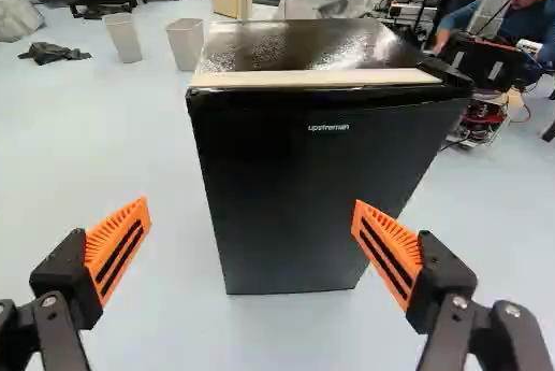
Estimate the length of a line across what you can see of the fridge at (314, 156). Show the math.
True size ≈ 45.8 cm
Edges: (200, 159), (436, 153)
Size in the image = √((436 - 200)² + (159 - 153)²) = 236 px
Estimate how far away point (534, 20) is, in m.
1.443
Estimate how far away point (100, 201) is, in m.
1.235
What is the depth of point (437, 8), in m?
2.093
